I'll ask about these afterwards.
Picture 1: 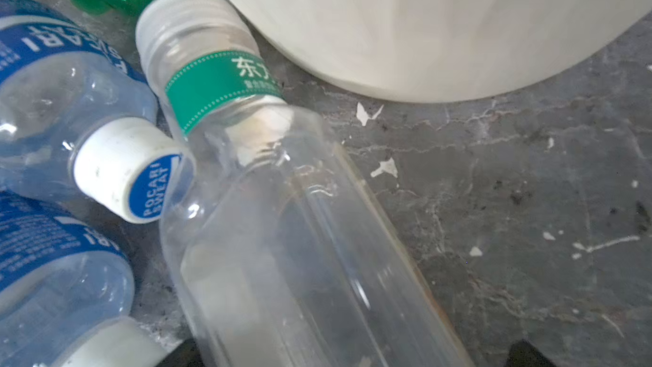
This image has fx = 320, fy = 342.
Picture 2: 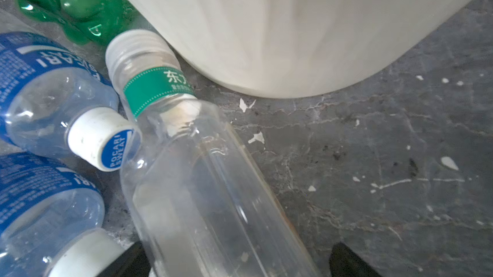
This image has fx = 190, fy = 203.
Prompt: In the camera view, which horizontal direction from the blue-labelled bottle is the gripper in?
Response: right

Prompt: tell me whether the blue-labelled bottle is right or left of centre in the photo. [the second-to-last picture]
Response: left

